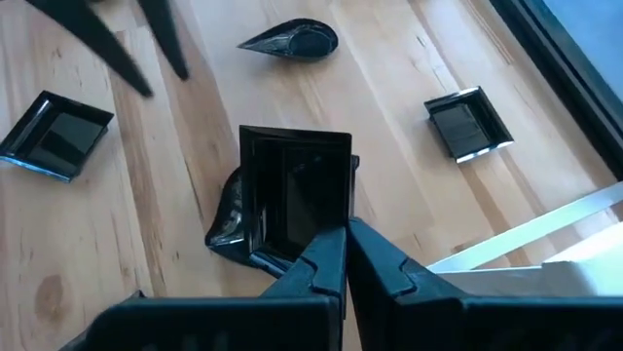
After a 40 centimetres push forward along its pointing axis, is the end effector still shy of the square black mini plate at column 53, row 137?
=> No.
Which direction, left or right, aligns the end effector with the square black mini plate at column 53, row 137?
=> Left.
